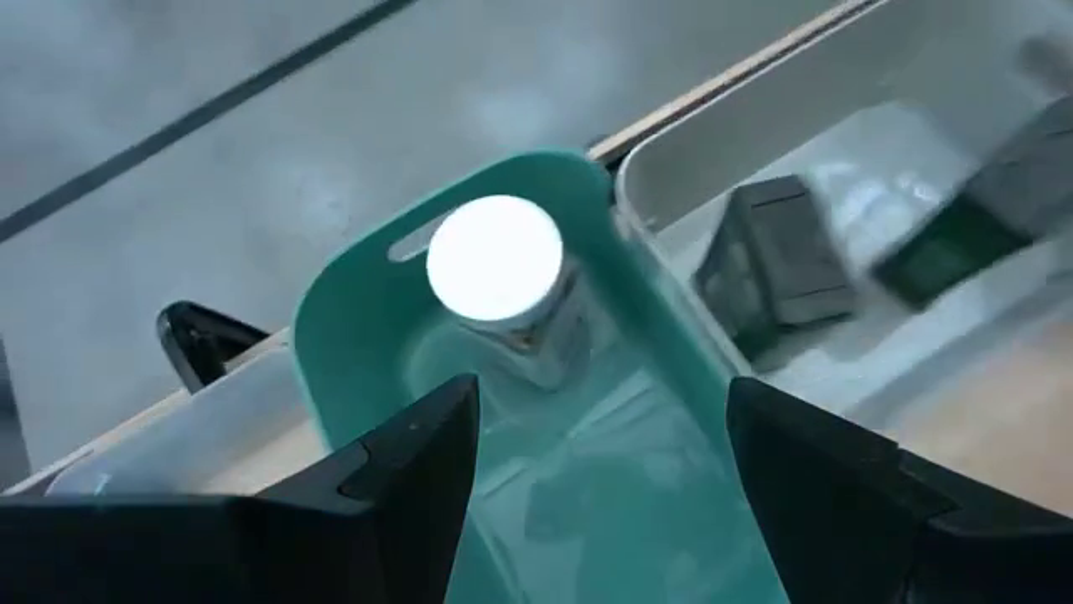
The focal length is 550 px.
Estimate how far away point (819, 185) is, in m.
0.286
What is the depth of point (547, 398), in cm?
27.0
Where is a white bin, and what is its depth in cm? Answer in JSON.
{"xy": [939, 101], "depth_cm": 27.2}
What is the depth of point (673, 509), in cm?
24.7
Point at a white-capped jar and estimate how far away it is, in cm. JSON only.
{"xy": [498, 277], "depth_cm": 17.8}
